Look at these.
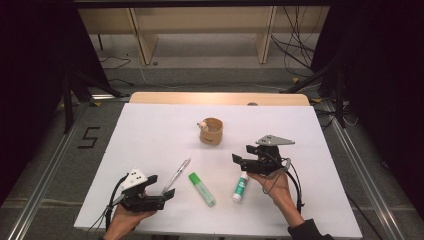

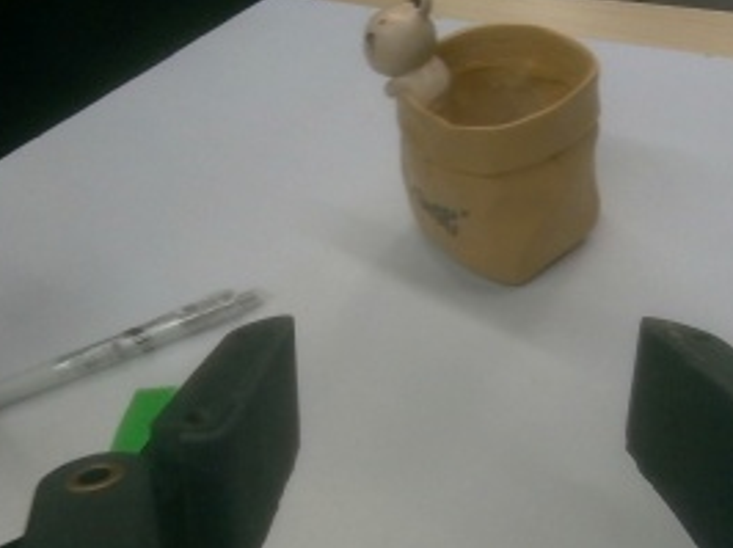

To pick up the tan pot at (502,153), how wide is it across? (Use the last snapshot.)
7.2 cm

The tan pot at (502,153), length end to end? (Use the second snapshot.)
10.4 cm

